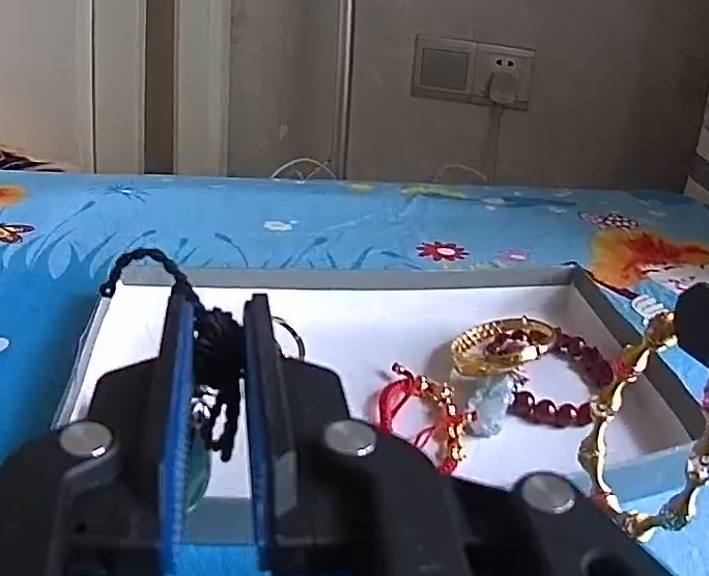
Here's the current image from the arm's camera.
Prompt: From where this photo was taken, how far away is point <597, 141>? Round it. Reply in plain English.
Response: From the lens, point <597, 141> is about 91 cm away.

Prompt: 40 cm — is point <286, 61> closer than that to the camera?
Response: No.

Prompt: how far away is point <594, 313> from the camera in this shot
Round it. Reply in plain English.
Response: Point <594, 313> is at a depth of 39 cm.

